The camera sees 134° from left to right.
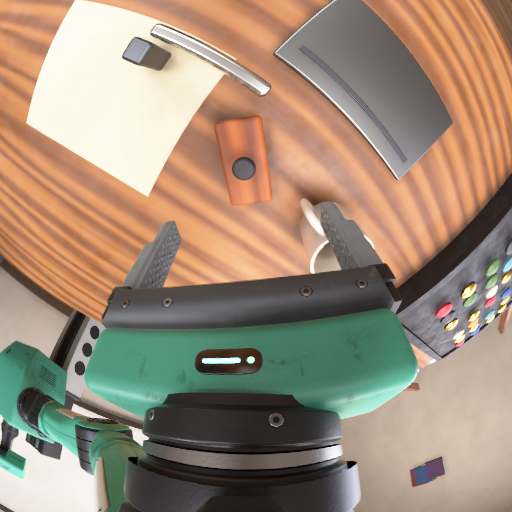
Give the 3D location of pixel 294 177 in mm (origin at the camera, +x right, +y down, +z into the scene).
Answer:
(55, -113, 298)

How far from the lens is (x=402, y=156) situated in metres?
0.251

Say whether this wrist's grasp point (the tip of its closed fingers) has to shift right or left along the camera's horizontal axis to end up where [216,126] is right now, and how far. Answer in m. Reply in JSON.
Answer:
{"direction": "left", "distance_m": 0.042}

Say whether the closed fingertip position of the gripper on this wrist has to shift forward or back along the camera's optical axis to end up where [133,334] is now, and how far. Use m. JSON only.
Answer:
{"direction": "back", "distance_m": 0.098}

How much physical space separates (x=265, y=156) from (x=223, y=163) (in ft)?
0.178

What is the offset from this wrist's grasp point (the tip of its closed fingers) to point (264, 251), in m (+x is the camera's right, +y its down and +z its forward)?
(0.021, 0.018, 0.218)

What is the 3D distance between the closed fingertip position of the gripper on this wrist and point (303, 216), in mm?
192

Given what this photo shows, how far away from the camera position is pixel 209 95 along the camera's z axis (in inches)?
8.77

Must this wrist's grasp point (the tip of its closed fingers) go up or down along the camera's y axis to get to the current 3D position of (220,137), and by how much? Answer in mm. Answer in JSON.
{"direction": "up", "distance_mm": 119}

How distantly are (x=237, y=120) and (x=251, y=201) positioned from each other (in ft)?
0.368

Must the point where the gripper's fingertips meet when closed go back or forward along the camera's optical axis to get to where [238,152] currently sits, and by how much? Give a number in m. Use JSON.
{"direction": "forward", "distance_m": 0.090}

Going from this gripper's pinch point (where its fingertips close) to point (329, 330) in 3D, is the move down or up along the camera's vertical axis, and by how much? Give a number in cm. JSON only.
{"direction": "down", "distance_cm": 4.8}

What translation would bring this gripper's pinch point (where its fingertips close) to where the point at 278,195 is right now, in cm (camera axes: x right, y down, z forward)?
(4.0, -6.4, 15.3)

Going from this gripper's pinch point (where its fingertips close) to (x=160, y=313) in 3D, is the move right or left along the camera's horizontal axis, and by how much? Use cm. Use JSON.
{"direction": "left", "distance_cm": 2.8}

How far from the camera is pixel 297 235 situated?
0.360 meters

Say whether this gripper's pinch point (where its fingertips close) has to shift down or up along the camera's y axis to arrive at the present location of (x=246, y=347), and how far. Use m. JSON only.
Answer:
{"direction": "down", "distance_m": 0.052}

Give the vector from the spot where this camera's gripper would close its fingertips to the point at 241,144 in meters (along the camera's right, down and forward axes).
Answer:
(-0.012, -0.112, 0.084)

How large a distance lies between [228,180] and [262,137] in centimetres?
7.2

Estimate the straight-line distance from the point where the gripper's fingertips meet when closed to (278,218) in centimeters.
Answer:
18.5

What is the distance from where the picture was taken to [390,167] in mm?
267
